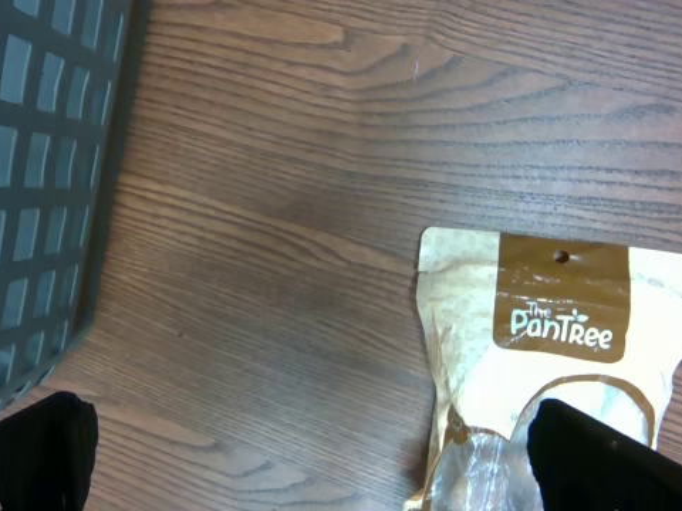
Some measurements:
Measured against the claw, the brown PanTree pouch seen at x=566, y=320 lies right.
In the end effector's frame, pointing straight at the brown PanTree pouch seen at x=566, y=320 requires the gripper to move down.
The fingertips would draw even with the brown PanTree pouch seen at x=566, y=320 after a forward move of 13.6 cm.
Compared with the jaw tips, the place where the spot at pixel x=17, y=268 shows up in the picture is higher.
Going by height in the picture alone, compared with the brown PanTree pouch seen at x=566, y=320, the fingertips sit lower.
